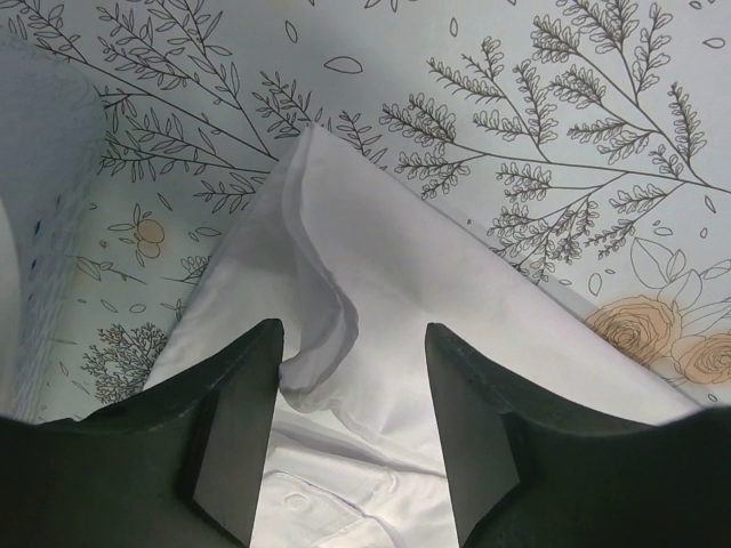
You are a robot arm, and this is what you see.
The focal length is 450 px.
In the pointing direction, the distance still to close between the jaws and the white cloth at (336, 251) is 0.030 meters.
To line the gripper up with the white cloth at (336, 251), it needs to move 0.006 meters left.
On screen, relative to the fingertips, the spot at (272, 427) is lower.
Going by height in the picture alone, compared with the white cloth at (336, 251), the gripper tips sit lower.
